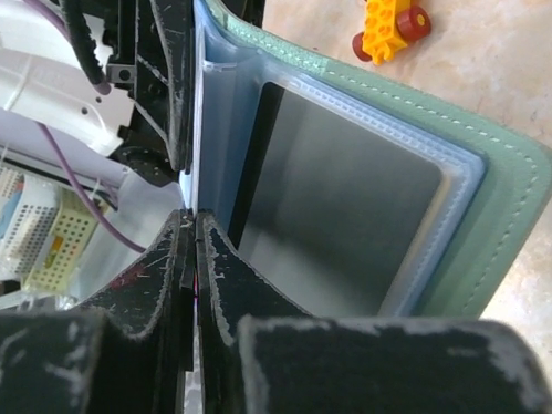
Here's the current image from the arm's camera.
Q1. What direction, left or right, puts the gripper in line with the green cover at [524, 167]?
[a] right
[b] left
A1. a

